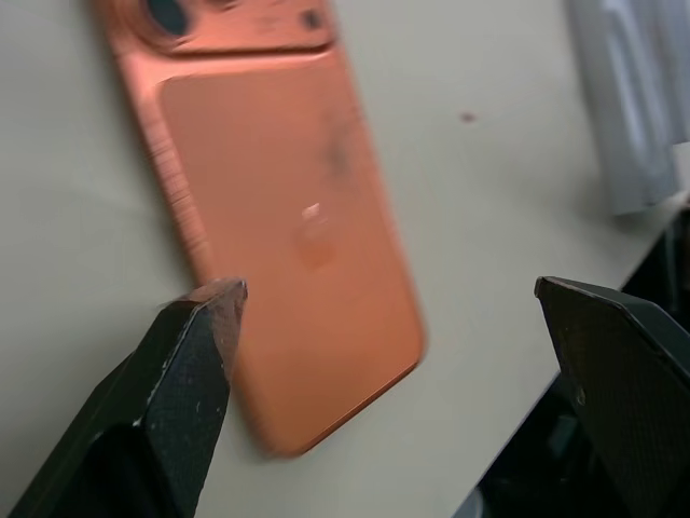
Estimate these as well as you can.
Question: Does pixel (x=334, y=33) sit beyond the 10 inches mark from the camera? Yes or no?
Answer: no

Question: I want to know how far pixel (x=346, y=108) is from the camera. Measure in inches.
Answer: 5.5 inches

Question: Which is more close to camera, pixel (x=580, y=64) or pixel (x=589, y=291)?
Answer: pixel (x=589, y=291)

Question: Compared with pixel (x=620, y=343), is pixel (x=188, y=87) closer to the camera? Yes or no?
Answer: no

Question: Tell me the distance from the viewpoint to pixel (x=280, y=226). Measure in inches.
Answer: 4.8 inches

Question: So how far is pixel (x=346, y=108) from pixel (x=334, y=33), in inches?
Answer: 0.9 inches

